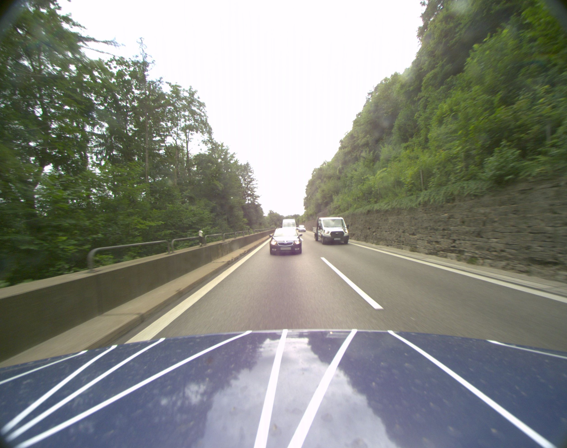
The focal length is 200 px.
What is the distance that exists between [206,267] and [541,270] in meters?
9.77

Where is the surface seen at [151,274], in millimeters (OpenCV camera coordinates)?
(-3069, 1184, 4788)

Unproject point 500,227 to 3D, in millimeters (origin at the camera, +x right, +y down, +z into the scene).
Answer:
(6530, 105, 6085)

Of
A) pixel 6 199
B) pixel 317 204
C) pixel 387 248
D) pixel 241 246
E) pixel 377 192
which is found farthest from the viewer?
pixel 317 204

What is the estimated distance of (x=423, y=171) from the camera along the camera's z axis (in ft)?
35.8

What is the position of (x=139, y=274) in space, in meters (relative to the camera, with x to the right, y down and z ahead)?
(-3.08, 1.08, 4.39)

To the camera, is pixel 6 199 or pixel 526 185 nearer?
pixel 526 185

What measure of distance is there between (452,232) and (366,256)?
348 cm

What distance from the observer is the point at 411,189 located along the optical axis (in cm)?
1167

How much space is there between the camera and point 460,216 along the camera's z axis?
7.62 meters

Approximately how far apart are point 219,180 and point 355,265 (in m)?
27.9

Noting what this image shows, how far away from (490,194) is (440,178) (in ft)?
8.98

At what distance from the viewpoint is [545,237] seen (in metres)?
4.96

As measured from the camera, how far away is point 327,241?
677 inches

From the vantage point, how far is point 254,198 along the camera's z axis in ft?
179

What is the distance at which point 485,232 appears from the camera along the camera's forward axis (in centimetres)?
651

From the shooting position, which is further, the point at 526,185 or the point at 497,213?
the point at 497,213

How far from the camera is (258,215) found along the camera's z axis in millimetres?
59894

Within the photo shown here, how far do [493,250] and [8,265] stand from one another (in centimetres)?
1523

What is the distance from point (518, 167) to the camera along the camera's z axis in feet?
19.7

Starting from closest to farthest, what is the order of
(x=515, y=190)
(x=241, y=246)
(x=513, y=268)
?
1. (x=513, y=268)
2. (x=515, y=190)
3. (x=241, y=246)

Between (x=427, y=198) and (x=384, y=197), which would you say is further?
(x=384, y=197)

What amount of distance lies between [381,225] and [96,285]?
47.2ft
